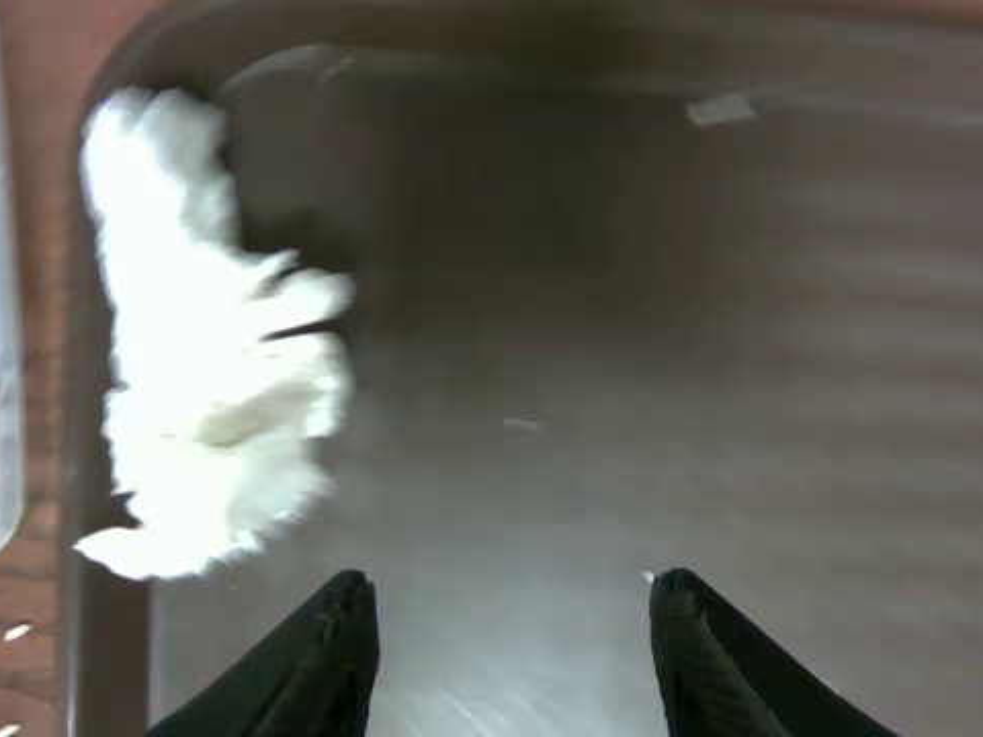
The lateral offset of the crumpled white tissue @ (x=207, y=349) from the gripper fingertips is 61 millimetres left.
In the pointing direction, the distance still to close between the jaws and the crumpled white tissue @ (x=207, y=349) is 52 millimetres.
